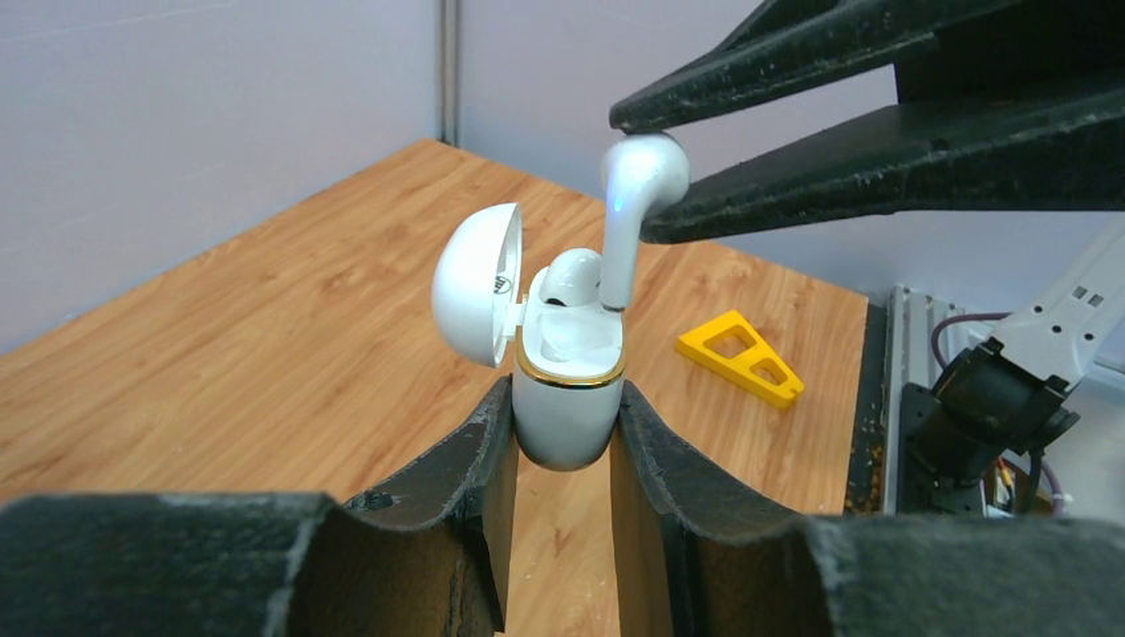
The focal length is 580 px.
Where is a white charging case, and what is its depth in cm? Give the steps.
Position in the image: (568, 374)
Endpoints: (460, 226), (609, 436)
Size in pixels = sqrt((609 - 460)**2 + (436 - 226)**2) = 257 px
Real size ~ 5.0 cm
Depth = focal length * real size / size in pixels = 580 * 5.0 / 257 = 11.3 cm
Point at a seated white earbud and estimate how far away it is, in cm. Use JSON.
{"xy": [572, 278], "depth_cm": 11.6}
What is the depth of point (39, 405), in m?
0.461
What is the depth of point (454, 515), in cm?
6.8
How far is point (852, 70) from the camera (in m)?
0.085
